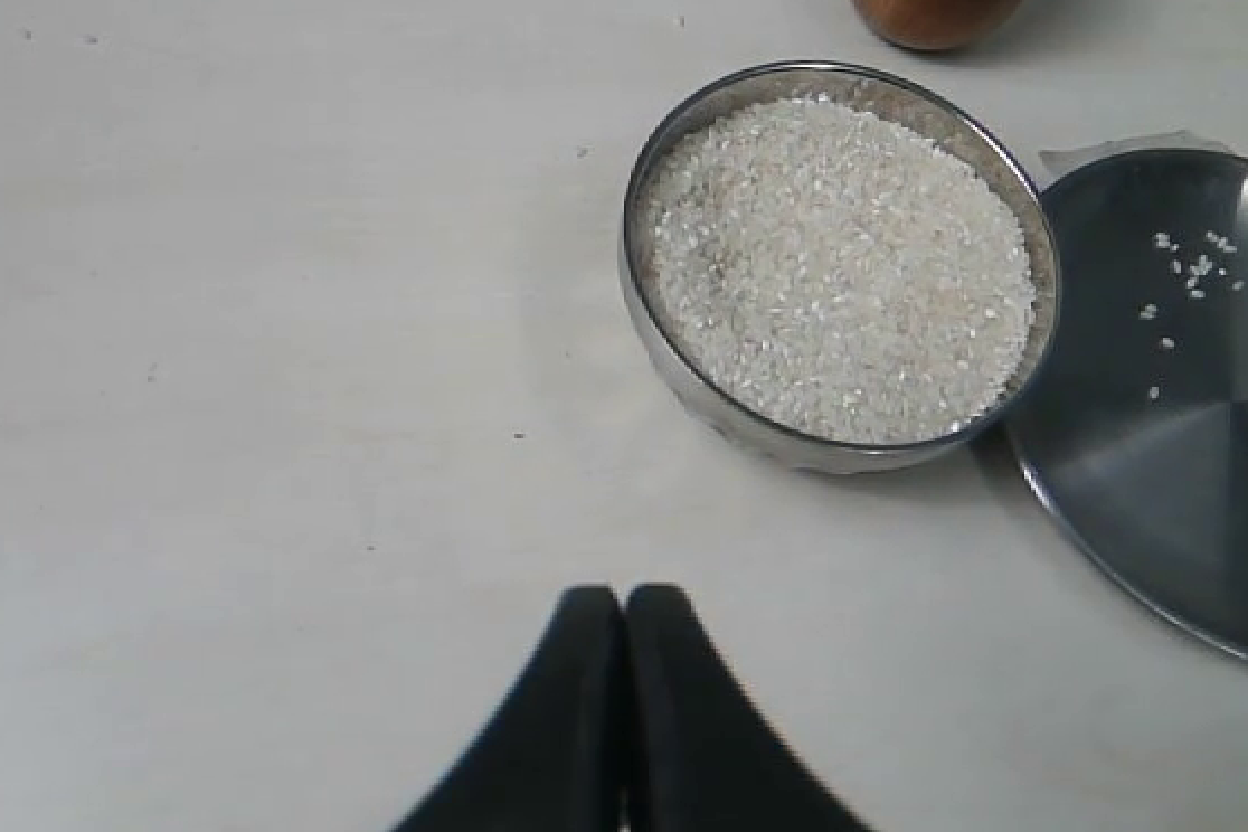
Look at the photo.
how far away is the rice @ x=839, y=271 from the camera in this shot
I need it in inches.
It's 14 in away.
Could you tell me whether the rice @ x=839, y=271 would fit into a gap 6.6 in wide? (yes/no)
Yes
How wide is the steel bowl @ x=868, y=90 from the gripper's point of view? I need it in inches.
Best guess: 6 in.
